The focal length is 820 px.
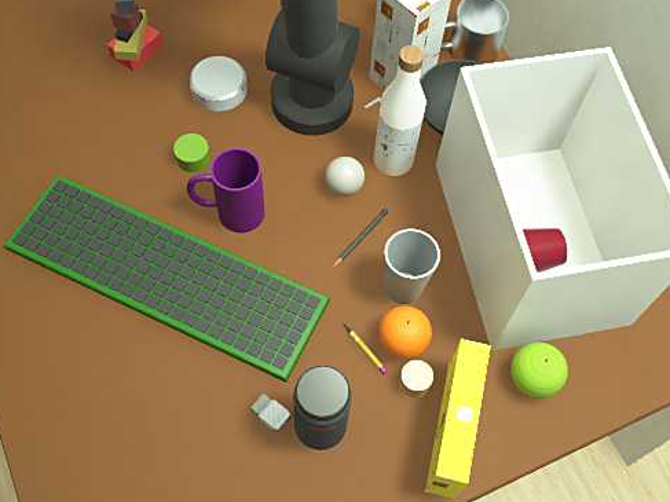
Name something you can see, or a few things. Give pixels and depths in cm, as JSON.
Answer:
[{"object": "bottle", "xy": [401, 116], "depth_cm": 108.5}, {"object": "box", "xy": [458, 420], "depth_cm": 94.6}, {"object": "plug", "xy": [271, 413], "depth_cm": 102.0}, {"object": "cup", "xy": [412, 262], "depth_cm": 110.7}]

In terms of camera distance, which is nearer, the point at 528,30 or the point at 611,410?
the point at 611,410

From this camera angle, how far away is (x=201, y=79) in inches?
48.68

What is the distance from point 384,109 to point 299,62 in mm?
136

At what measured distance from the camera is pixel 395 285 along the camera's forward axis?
41.73 inches

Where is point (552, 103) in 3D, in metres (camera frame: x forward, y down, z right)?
(1.127, -0.203, 0.300)

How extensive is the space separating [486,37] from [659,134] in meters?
0.369

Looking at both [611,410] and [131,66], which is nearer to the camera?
[611,410]

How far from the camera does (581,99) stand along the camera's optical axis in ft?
3.714

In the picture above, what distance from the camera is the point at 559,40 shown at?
1.557 m

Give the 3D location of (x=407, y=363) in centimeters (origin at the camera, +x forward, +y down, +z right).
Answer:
(104.3, 14.5, 9.3)

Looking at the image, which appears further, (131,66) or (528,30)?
(528,30)

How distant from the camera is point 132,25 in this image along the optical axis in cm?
123.2

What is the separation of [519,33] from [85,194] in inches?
38.17

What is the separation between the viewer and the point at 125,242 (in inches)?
44.29

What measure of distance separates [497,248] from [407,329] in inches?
5.96

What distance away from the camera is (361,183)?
1.161 meters

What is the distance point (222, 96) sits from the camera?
4.014ft
